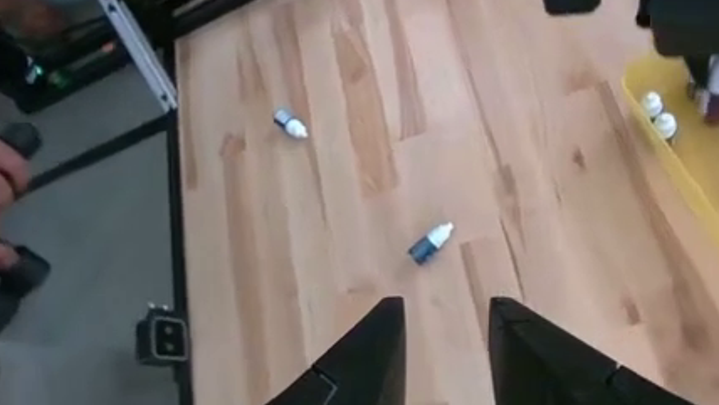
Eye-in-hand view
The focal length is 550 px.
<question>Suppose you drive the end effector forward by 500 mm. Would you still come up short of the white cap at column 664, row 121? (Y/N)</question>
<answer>N</answer>
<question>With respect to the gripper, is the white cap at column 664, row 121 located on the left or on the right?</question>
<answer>right</answer>
